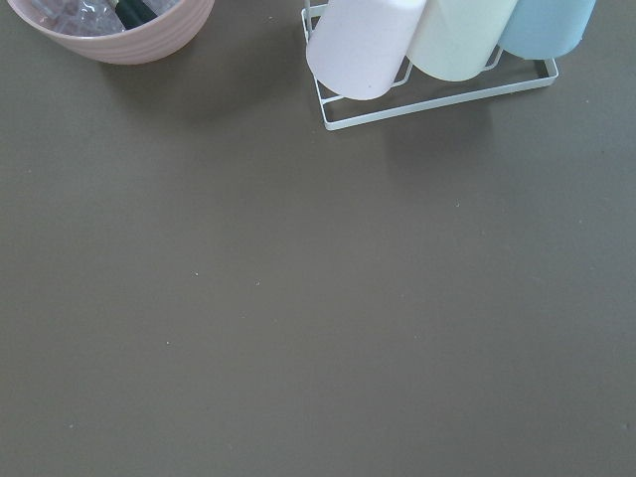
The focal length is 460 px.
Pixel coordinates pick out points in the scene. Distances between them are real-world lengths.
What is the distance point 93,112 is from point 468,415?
45.1 cm

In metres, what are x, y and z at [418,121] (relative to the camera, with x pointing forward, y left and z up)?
(0.444, -0.096, 0.115)

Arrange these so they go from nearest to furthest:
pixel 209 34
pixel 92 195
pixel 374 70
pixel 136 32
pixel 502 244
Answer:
1. pixel 374 70
2. pixel 136 32
3. pixel 502 244
4. pixel 92 195
5. pixel 209 34

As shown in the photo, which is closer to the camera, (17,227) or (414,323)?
(414,323)

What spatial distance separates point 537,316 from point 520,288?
0.027 metres

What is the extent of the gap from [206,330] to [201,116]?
0.208 m

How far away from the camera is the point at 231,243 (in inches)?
16.80

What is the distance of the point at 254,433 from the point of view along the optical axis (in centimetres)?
39.0

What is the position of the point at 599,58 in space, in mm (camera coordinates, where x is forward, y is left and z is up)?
(451, -276, 180)

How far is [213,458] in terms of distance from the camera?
1.271ft

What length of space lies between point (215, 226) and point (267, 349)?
12.3cm

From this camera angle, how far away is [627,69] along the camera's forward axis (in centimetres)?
44.7

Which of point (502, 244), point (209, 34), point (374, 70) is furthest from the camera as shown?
point (209, 34)

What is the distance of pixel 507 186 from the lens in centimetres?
42.7

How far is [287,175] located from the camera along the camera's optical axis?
0.439 meters

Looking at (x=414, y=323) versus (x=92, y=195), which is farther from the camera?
(x=92, y=195)

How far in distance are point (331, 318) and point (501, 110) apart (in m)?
0.256

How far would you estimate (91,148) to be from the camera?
1.489ft

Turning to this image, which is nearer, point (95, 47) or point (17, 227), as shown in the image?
point (95, 47)

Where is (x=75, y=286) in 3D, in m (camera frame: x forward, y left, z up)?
(0.425, 0.224, -0.042)

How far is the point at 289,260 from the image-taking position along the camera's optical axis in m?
0.421

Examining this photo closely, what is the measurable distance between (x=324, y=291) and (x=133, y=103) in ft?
0.880

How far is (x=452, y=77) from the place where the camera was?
357mm
